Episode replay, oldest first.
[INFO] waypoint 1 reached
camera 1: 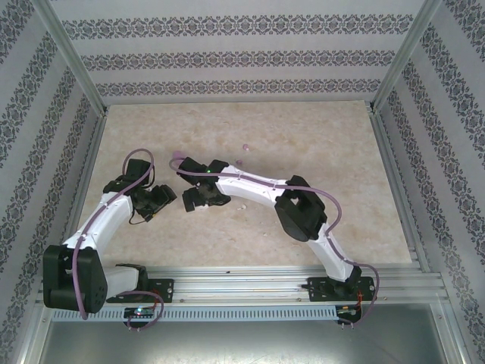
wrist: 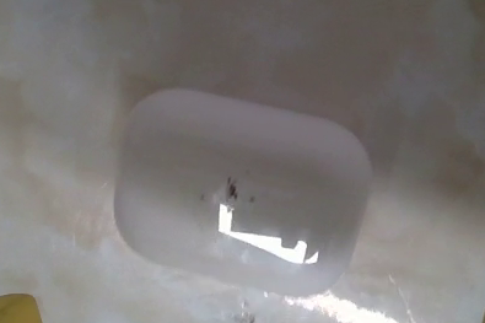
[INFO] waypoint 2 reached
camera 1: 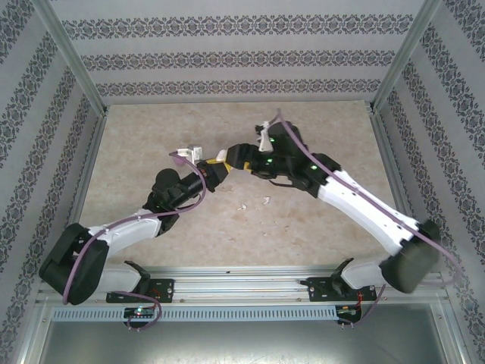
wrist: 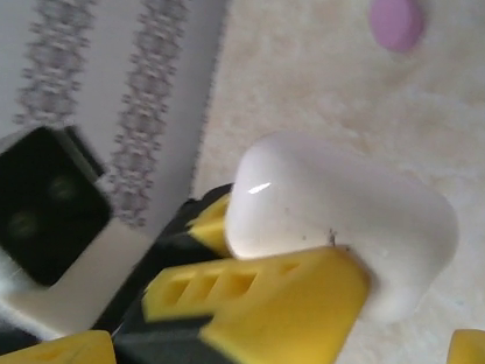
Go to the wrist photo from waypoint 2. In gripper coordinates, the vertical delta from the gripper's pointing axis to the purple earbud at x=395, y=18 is 0.026 m up.
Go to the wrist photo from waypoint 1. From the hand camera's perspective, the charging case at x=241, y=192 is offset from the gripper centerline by 0.015 m up.
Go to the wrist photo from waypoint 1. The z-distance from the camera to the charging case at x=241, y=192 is 0.106 m.
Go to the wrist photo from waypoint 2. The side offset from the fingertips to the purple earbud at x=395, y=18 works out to 0.103 m to the right.
